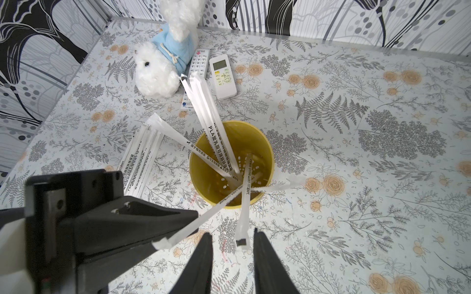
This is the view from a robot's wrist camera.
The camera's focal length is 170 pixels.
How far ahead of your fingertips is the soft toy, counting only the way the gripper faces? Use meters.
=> 0.378 m
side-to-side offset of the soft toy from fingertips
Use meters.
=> left: 0.172 m
